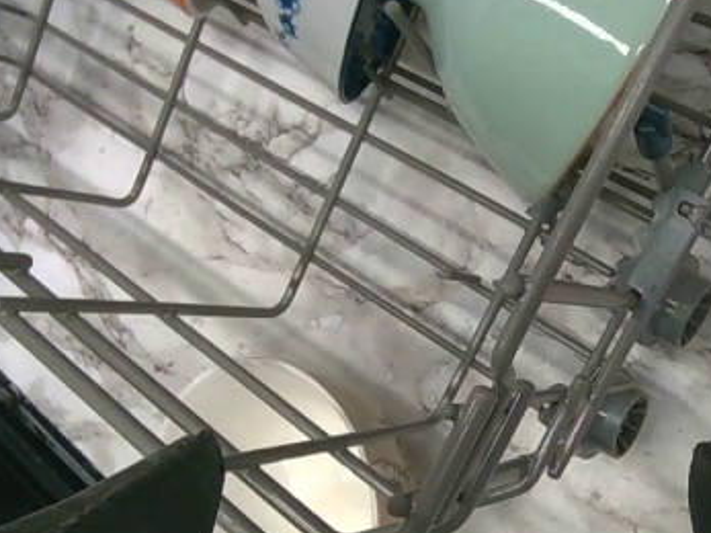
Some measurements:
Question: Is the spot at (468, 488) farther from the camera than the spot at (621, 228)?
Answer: Nope.

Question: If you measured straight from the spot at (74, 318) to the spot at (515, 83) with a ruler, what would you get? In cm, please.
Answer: About 15.6 cm.

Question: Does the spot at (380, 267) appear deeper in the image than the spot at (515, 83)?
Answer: Yep.

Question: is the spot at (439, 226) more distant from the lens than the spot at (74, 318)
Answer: Yep.

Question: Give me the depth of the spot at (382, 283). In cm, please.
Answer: About 36.5 cm.

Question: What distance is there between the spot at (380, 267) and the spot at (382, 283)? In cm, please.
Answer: About 0.7 cm.

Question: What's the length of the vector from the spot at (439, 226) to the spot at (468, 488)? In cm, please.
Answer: About 18.4 cm.

